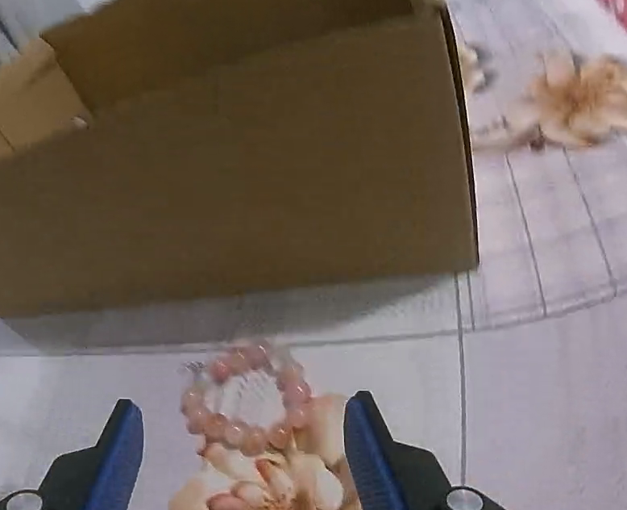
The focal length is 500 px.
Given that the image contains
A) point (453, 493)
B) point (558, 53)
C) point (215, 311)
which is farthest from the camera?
point (558, 53)

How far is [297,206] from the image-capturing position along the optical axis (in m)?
0.18

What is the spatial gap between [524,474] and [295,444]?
0.08m

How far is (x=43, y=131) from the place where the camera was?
34.2 cm

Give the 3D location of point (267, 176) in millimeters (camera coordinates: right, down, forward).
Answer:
(-15, -27, 169)

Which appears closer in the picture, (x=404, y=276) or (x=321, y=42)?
(x=321, y=42)

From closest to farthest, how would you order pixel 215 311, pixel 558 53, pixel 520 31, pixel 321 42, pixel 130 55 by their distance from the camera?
pixel 321 42 < pixel 215 311 < pixel 558 53 < pixel 520 31 < pixel 130 55

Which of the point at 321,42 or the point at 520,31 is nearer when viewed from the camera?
the point at 321,42

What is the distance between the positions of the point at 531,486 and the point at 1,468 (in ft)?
0.80

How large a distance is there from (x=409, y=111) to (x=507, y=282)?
8.5 centimetres

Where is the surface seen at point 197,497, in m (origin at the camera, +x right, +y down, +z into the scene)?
(-0.042, 0.093, 0.170)

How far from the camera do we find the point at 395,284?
20.9 cm

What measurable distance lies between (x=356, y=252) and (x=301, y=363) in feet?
0.16

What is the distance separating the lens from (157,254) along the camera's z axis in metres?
0.21

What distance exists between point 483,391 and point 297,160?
4.06 inches

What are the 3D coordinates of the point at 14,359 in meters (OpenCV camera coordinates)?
(-0.177, 0.061, 0.253)

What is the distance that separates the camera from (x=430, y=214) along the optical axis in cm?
17.8

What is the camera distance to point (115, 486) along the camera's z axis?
84 mm

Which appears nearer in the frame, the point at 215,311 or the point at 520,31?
the point at 215,311

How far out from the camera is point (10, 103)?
30.7 centimetres

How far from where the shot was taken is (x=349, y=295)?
213 mm

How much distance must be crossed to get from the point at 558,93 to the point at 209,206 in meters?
0.20

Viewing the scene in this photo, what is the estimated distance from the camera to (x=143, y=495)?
17.6 centimetres
